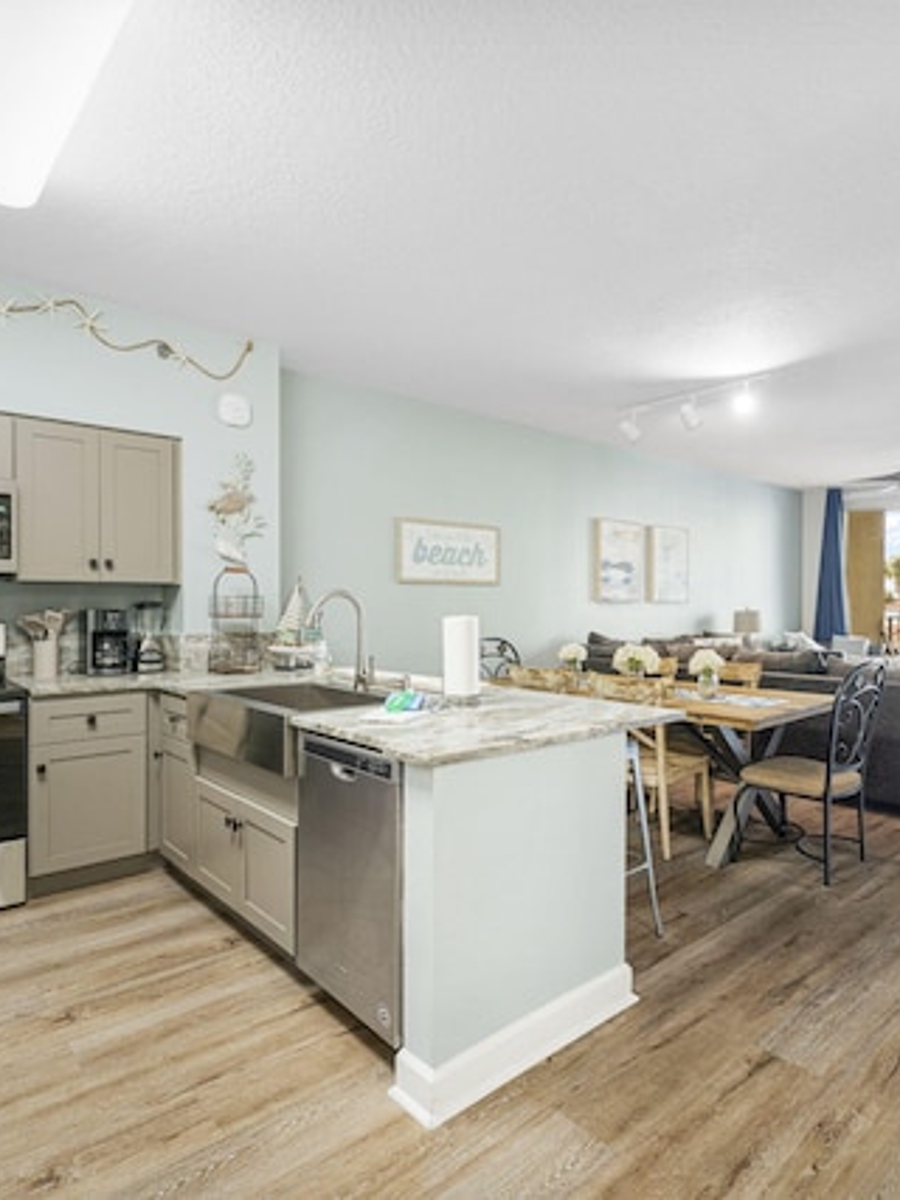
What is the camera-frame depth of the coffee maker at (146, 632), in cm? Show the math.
Opposite edges: (149, 600), (149, 673)
Physical span parallel to the image plane ≈ 35.3 cm
Apparent span = 673 - 600 = 73 px
Focal length ≈ 740 px
Distance = focal length × physical span / apparent span = 740 × 35.3 / 73 = 357.8 cm
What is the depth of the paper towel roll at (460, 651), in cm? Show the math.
Opposite edges: (460, 615), (461, 699)
Physical span parallel to the image plane ≈ 27.7 cm
Apparent span = √((461 - 460)² + (699 - 615)²) = 84 px
Distance = focal length × physical span / apparent span = 740 × 27.7 / 84 = 244.0 cm
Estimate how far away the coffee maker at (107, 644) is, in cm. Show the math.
Opposite edges: (107, 608), (107, 674)
Physical span parallel to the image plane ≈ 31.3 cm
Apparent span = 674 - 608 = 66 px
Distance = focal length × physical span / apparent span = 740 × 31.3 / 66 = 350.9 cm
